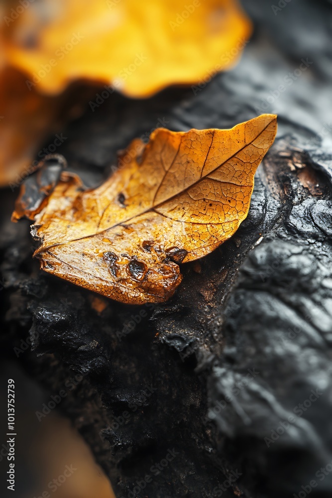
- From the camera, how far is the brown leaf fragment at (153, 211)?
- 0.126 meters
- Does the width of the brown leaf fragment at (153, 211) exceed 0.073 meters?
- No
